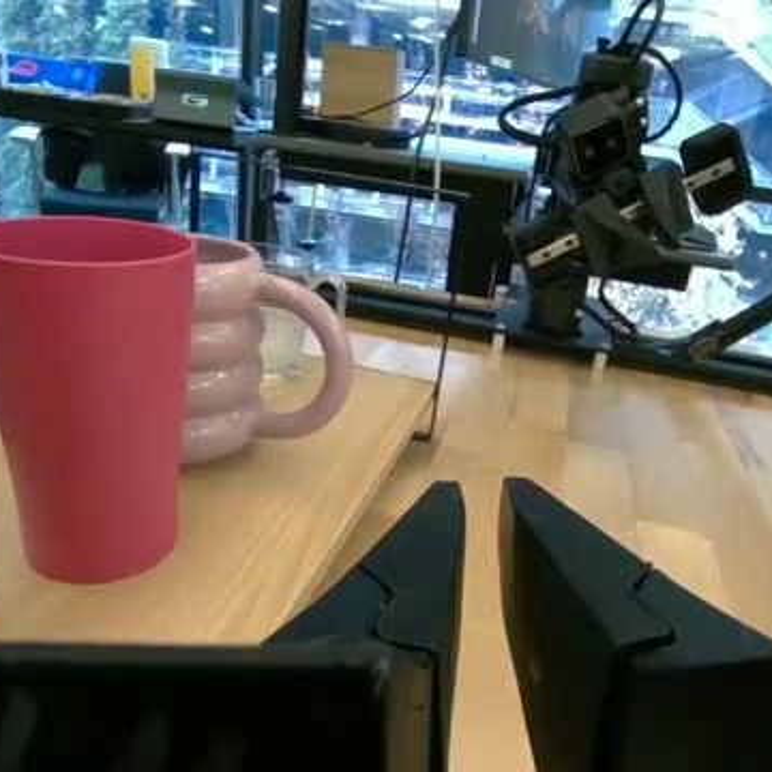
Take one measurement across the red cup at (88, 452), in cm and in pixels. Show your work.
Physical span: about 14.1 cm
Opposite edges: (88, 217), (88, 582)
Span in pixels = 582 - 217 = 365 px
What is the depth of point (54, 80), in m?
1.814
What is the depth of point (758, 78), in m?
3.110
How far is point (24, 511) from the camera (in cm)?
25.5
